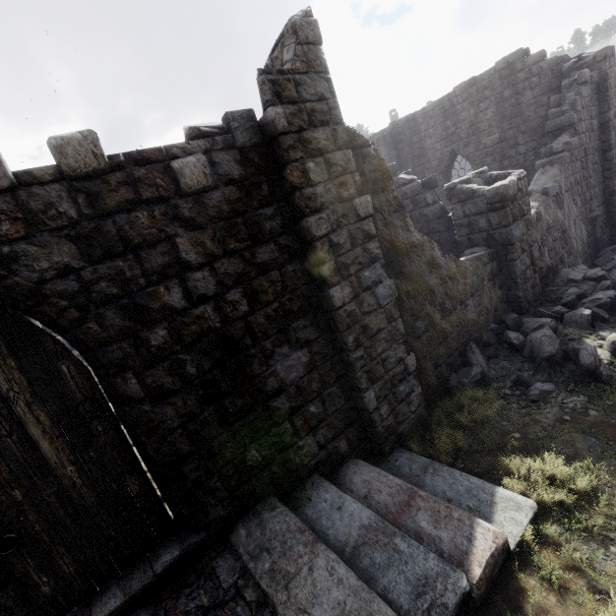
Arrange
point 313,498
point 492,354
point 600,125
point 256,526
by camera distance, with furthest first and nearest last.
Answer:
point 600,125 > point 492,354 > point 313,498 > point 256,526

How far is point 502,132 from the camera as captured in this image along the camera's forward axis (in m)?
15.1

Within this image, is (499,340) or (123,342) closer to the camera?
(123,342)

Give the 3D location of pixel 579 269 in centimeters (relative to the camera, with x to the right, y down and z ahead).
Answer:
(862, -124, 1003)

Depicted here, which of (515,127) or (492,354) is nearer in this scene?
(492,354)

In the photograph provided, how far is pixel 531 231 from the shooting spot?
8.26 m

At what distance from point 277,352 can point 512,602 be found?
3656 millimetres

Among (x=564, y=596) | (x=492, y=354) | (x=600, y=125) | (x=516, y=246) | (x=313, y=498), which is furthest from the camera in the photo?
(x=600, y=125)

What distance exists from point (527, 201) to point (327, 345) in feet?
22.9

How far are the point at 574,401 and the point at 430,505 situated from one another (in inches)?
138

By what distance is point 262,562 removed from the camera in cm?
360

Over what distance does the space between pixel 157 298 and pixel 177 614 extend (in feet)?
11.3

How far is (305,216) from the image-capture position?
4394 mm

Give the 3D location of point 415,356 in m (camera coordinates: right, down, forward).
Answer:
(2.11, 0.95, 6.17)

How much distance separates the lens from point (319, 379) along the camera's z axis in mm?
4930

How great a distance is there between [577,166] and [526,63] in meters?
5.79

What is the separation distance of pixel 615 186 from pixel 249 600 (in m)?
18.2

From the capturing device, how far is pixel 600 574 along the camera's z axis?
3202mm

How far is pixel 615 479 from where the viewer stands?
13.2ft

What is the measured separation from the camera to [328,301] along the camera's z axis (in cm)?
473

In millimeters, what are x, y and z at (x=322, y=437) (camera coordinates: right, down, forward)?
(225, 2045, 4990)

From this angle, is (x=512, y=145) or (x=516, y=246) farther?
(x=512, y=145)

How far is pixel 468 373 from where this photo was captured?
6829 millimetres
